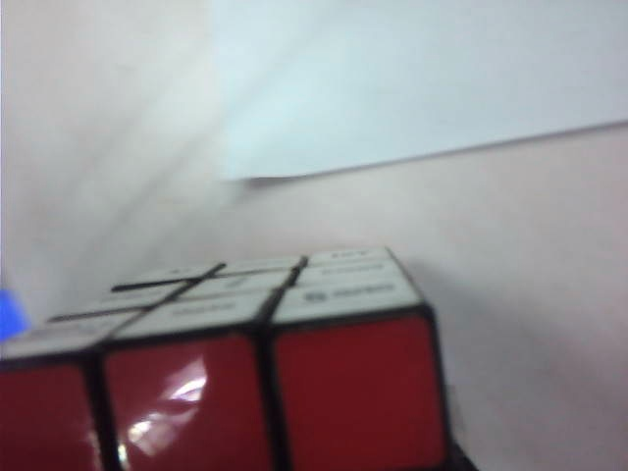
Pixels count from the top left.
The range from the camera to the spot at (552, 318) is 9.9 cm.
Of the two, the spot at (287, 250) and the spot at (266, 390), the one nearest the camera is the spot at (266, 390).
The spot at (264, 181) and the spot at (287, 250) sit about 2.1 cm from each other.
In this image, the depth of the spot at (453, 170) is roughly 10.6 cm.
